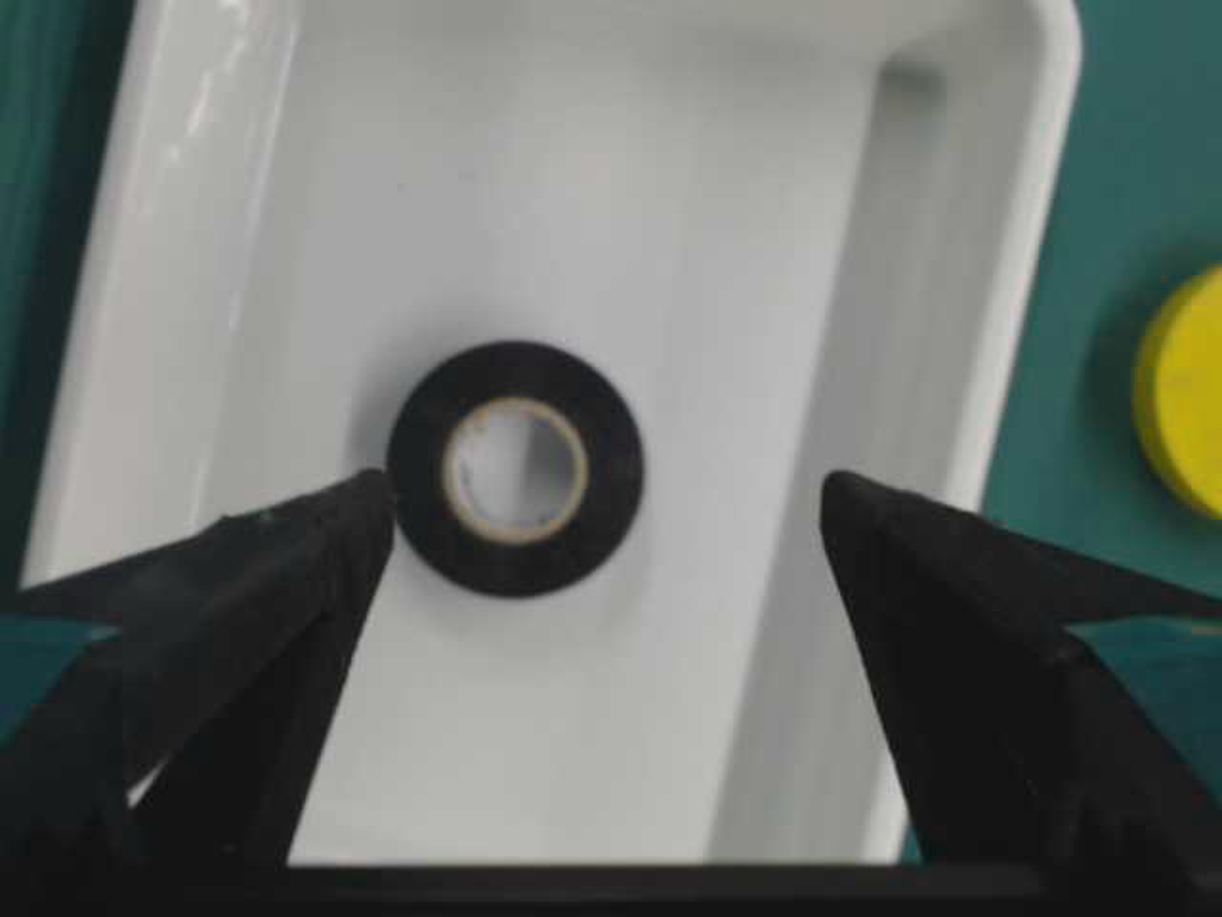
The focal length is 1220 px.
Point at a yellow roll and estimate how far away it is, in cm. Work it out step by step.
Position in the image: (1177, 381)
Edges: (1178, 291), (1178, 495)
Apparent size = 495 - 291 = 204 px
Physical size ≈ 5.3 cm
Distance from the camera = focal length × physical size / apparent size = 1220 × 5.3 / 204 = 31.7 cm
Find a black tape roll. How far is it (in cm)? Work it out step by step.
Position in the image: (537, 377)
Edges: (492, 343), (542, 593)
Apparent size = √((542 - 492)² + (593 - 343)²) = 255 px
Physical size ≈ 6.6 cm
Distance from the camera = focal length × physical size / apparent size = 1220 × 6.6 / 255 = 31.6 cm
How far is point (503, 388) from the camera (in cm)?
31.3
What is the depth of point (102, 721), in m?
0.090
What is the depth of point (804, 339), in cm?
32.9
